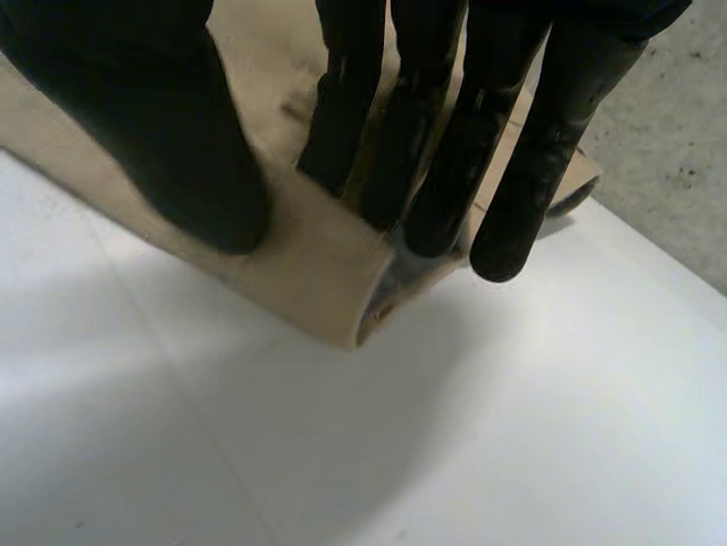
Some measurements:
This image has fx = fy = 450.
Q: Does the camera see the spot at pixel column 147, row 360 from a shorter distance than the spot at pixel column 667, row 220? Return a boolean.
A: true
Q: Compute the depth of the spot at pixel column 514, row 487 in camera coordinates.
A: 20.9cm
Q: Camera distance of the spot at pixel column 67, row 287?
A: 20.0cm
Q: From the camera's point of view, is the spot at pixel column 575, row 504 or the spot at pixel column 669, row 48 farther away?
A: the spot at pixel column 669, row 48
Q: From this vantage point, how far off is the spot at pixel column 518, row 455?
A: 22.1cm
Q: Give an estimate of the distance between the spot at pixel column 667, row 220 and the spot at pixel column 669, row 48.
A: 17.9cm
